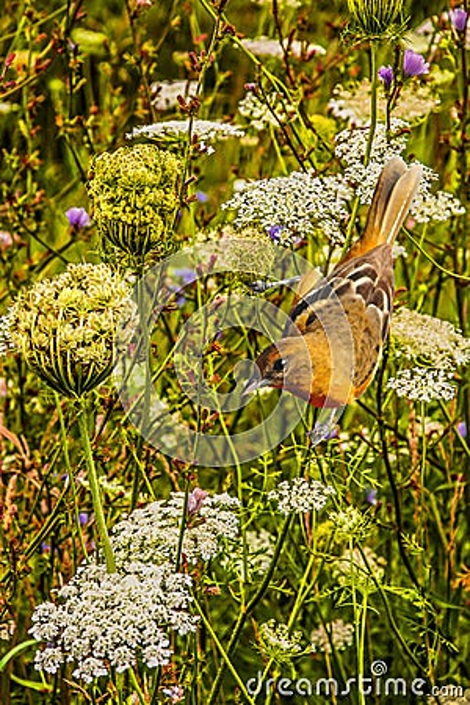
Query: Determine the physical width of the bird.
Result: Approx. 5.7 centimeters.
Query: i need the depth for the bird
Result: Approx. 102.5 centimeters.
